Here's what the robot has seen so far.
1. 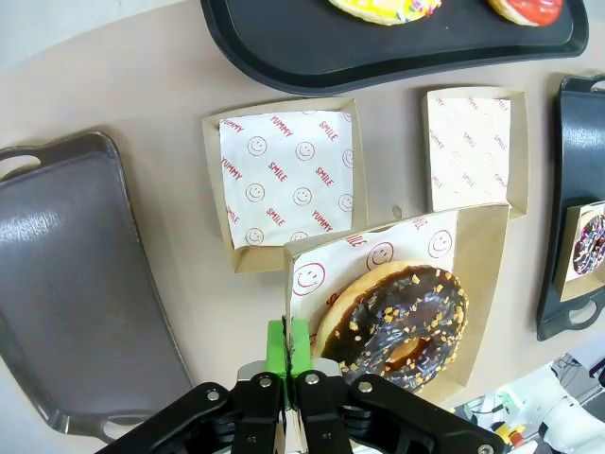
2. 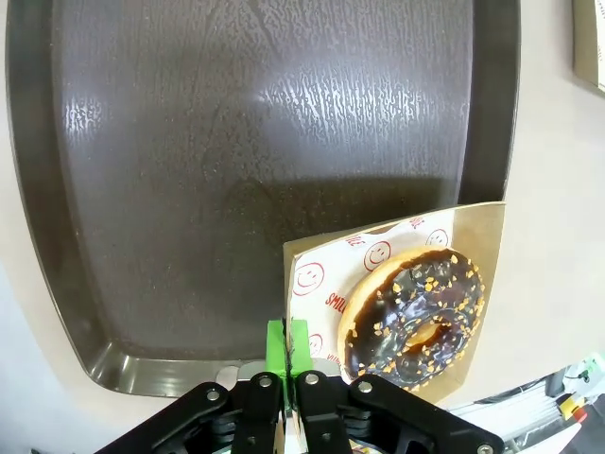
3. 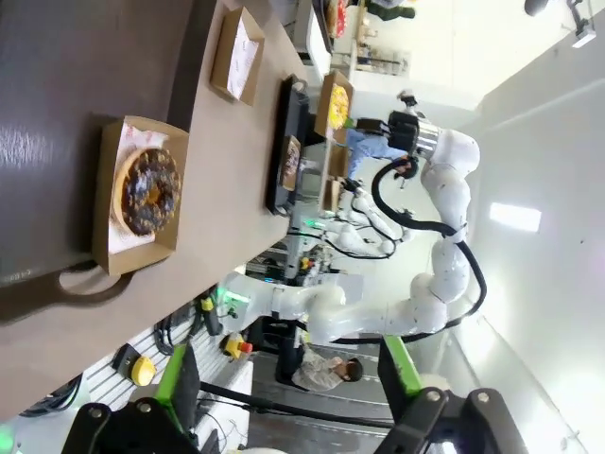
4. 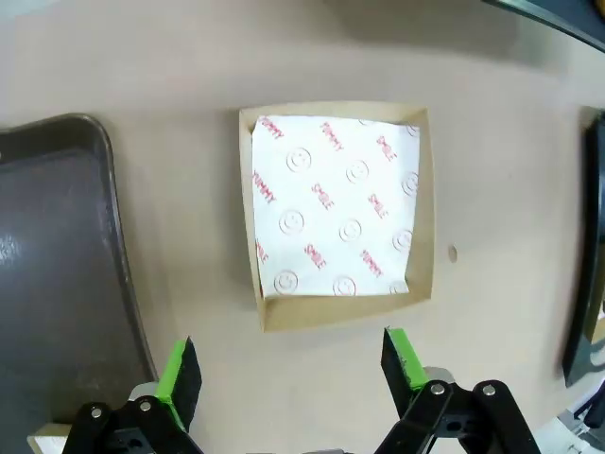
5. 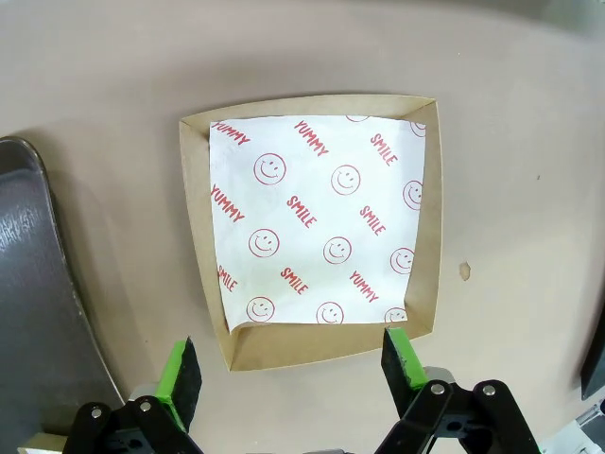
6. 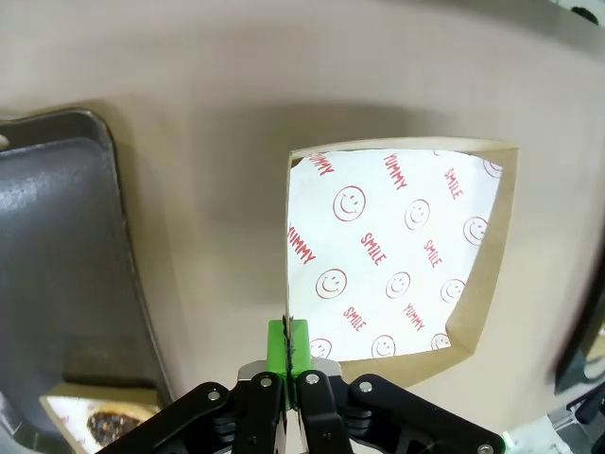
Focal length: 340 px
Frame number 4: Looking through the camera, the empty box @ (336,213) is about 9.8 inches away.
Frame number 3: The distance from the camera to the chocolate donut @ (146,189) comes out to 12.6 inches.
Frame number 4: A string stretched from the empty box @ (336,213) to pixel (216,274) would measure 3.8 inches.
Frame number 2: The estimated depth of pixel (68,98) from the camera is 6.2 inches.
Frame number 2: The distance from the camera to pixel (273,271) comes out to 8.6 inches.
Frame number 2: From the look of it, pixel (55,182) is 6.8 inches from the camera.
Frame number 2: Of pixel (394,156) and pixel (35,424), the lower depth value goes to pixel (394,156).
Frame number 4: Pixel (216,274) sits 9.5 inches from the camera.
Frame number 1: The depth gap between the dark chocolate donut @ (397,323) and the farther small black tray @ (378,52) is 5.7 inches.
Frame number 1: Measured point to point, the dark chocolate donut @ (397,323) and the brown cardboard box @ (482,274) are 3.1 inches apart.
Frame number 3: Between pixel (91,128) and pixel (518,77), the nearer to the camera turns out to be pixel (91,128).
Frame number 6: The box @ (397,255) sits 7.1 inches from the camera.
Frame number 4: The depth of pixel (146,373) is 9.2 inches.
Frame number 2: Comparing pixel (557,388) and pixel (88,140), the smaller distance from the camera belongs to pixel (88,140).
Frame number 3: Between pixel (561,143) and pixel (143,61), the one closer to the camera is pixel (143,61).
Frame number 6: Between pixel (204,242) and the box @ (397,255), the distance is 5.3 inches.
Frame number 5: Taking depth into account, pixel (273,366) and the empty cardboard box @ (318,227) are 3.4 inches apart.
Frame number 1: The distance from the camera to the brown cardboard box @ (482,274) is 7.4 inches.
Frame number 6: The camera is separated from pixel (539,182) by 10.2 inches.
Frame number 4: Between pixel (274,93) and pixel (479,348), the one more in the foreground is pixel (274,93).
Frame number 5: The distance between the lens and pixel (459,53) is 7.5 inches.
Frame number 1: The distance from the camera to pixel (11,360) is 13.2 inches.
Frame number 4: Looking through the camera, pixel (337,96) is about 9.4 inches away.
